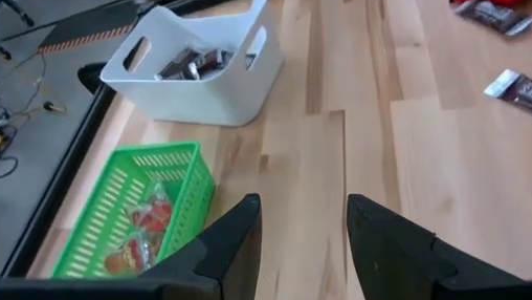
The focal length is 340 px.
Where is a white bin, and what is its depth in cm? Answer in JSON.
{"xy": [219, 100], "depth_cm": 34.5}
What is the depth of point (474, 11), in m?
0.35
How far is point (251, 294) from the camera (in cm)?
8.7
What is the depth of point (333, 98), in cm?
35.8
